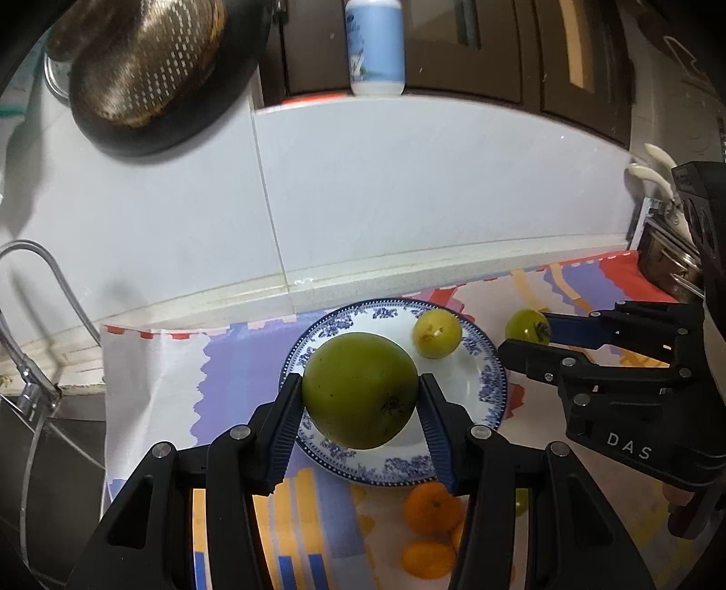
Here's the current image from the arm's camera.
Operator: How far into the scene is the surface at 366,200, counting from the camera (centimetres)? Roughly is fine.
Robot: 28
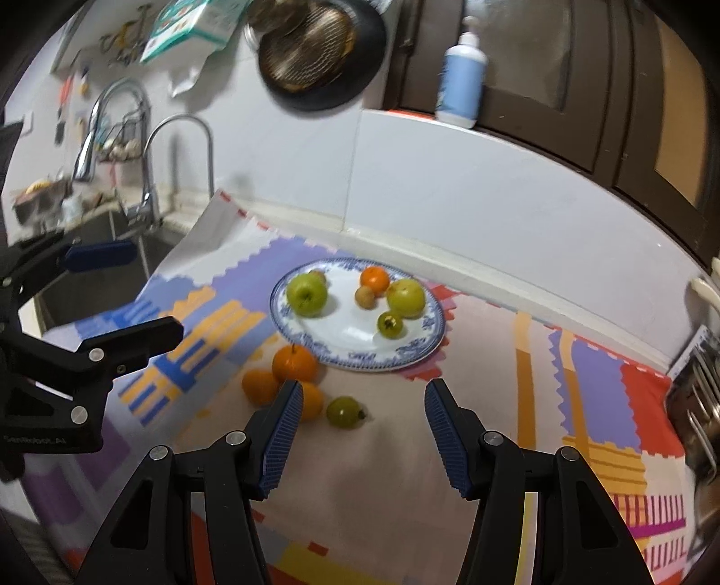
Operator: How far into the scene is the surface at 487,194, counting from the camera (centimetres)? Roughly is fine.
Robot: 33
